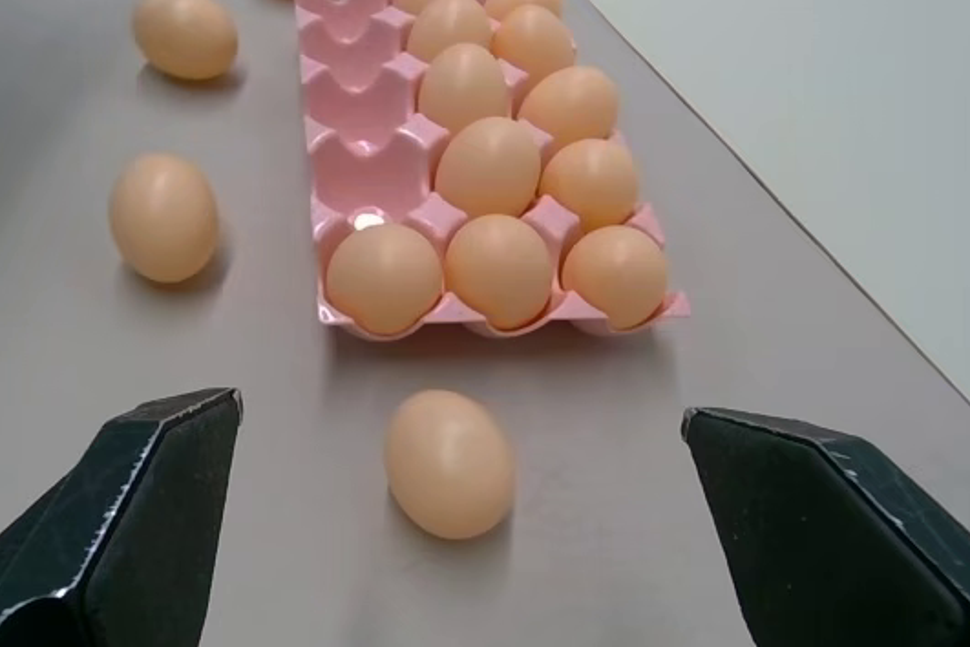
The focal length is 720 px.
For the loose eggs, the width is 3.9 centimeters.
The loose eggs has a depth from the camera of 20.9 centimeters.
